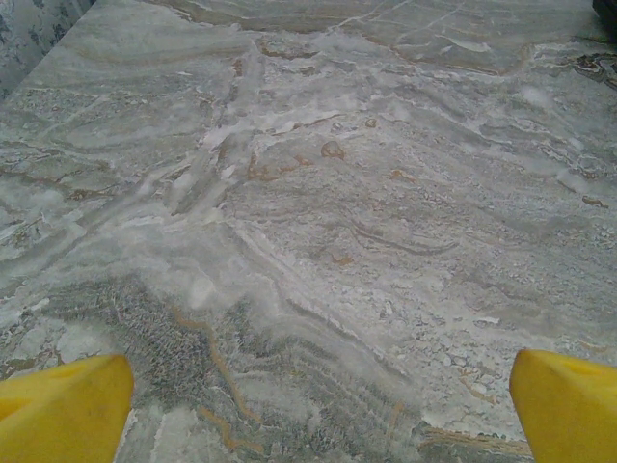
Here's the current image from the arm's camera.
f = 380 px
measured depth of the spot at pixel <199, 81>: 271 millimeters
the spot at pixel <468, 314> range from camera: 159 millimeters
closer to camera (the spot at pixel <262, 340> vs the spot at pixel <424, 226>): The spot at pixel <262, 340>
